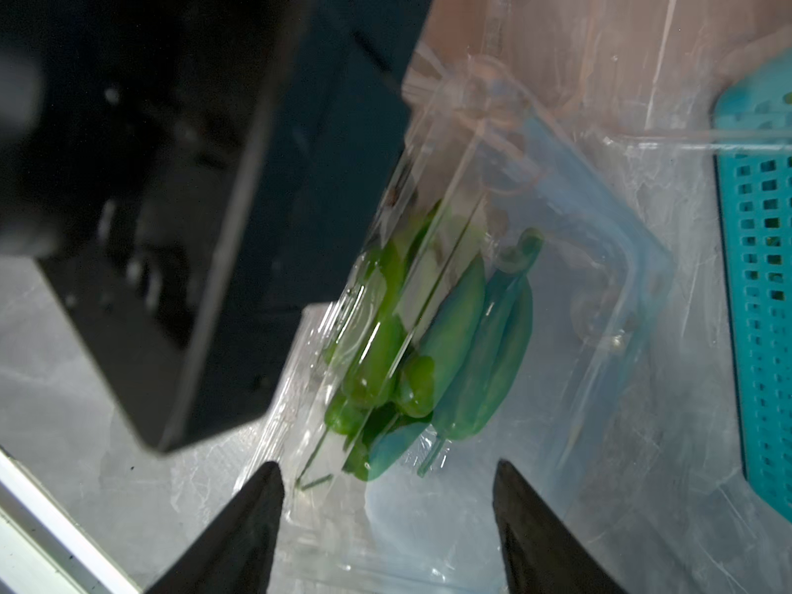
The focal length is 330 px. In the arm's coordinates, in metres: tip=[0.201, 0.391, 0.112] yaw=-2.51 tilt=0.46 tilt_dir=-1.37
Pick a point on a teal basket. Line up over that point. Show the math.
Teal basket: at (780, 246)
Spot straight below the gripper: (354, 377)
Error right in the image ≈ 0.253 m
Error up in the image ≈ 0.073 m
Image right, in the arm's axes = (cos(yaw), sin(yaw)) = (cos(-2.51), sin(-2.51)) = (-0.807, -0.590)
Image up, in the arm's axes = (-sin(yaw), cos(yaw)) = (0.590, -0.807)
Move = error right · image right + error up · image up = 0.253 · (-0.807, -0.590) + 0.073 · (0.590, -0.807) = (-0.161, -0.208) m
New position = tip + move = (0.201, 0.391) + (-0.161, -0.208) = (0.040, 0.183) m
Distance to move = √((-0.161)² + (-0.208)²) = 0.263 m
Lined up already (within 0.02 m)? 0.263 ≥ 0.02, so no
